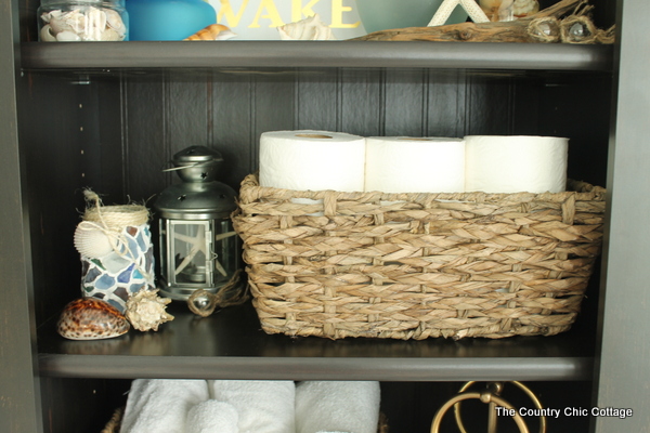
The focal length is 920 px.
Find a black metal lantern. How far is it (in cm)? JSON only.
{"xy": [196, 227], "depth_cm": 113.7}
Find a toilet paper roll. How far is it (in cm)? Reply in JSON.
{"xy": [312, 160], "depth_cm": 99.3}
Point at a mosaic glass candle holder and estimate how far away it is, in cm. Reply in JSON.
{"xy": [115, 252], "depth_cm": 108.8}
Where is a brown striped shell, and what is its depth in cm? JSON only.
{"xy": [91, 320], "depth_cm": 101.3}
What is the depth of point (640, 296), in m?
0.939
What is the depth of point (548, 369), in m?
0.972
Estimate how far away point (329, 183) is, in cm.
100.2
